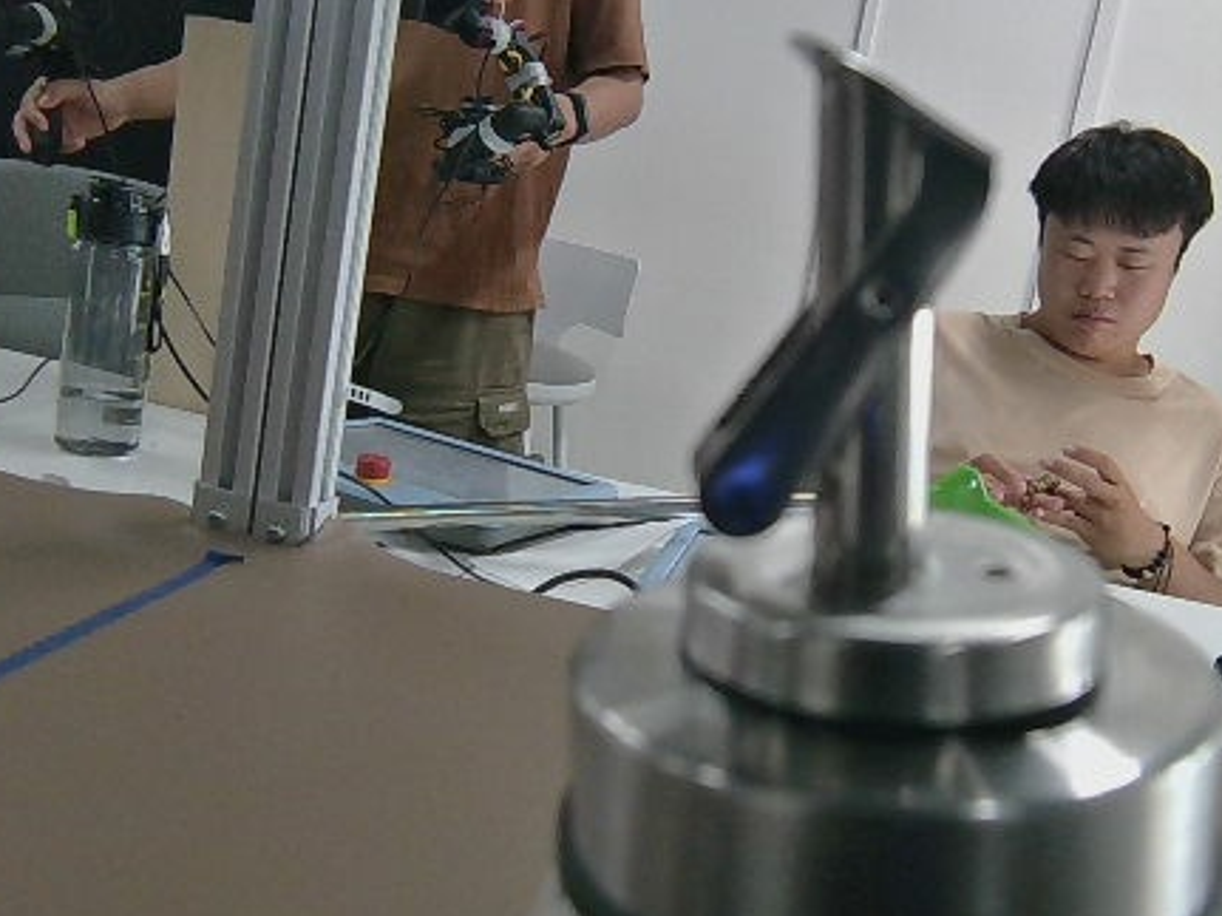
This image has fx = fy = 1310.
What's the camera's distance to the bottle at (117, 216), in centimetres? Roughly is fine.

111 centimetres

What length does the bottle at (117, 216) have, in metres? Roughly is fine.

0.24 metres

